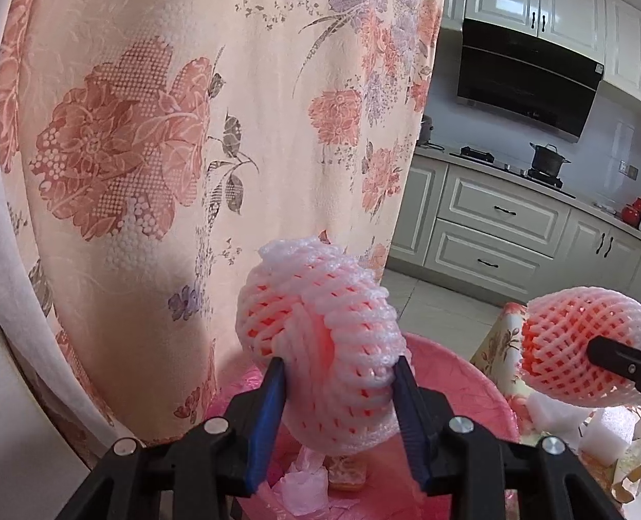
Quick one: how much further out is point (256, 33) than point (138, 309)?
Roughly 44mm.
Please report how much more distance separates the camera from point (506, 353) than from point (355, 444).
Roughly 318mm.
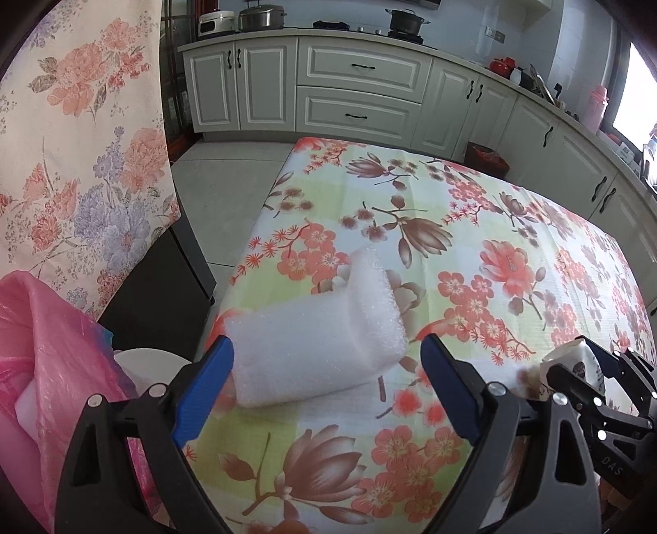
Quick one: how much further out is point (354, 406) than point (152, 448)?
Roughly 95mm.
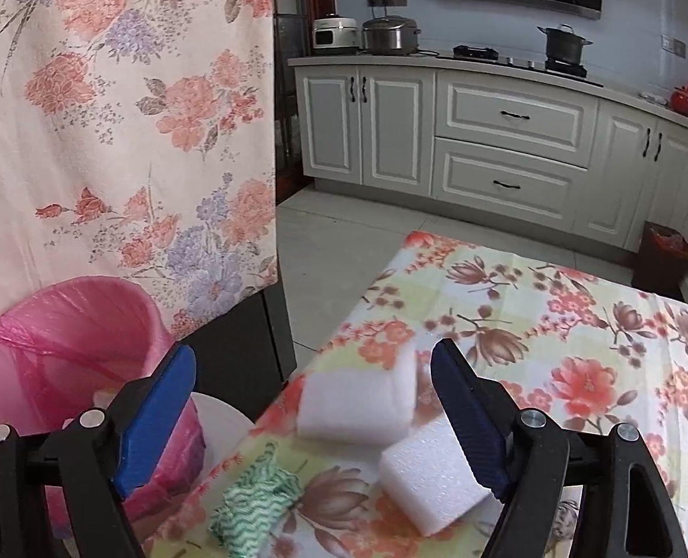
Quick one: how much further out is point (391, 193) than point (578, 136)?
Roughly 646mm.
